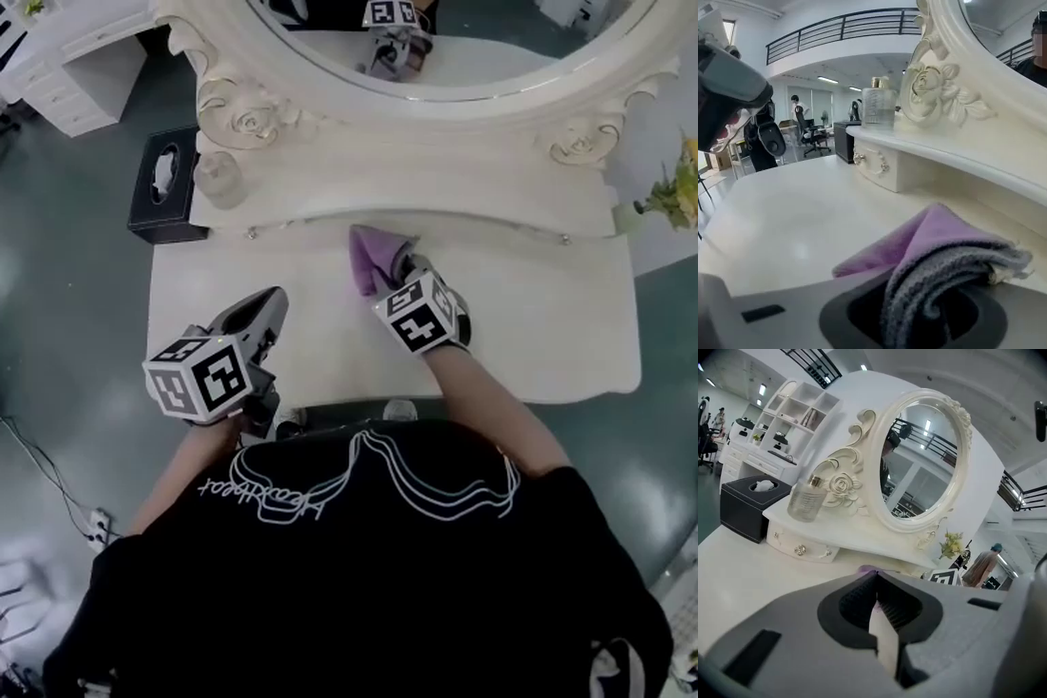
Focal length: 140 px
Distance from camera to point (818, 79) minus distance to point (790, 218): what is it in centimeters? Return JSON.
Answer:
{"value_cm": 421.1}
Say the depth of point (915, 79). Give it in centimeters. Return JSON.
Answer:
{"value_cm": 27.3}
Point (835, 185) is it farther from camera than point (1007, 153)? Return JSON.
Answer:
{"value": true}
Quick one: depth of point (1046, 241) in centimeters? Return JSON.
Answer:
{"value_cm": 8.7}
How far does point (1046, 241) sit from point (784, 174) in centimeters? Return JSON.
Answer:
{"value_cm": 51.9}
What's the camera's distance to point (784, 174) in centimeters? Return JSON.
Answer:
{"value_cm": 34.4}
Measure the straight-line distance from point (790, 218) to point (835, 185). Give it in centimeters. Return JSON.
Answer:
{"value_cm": 10.2}
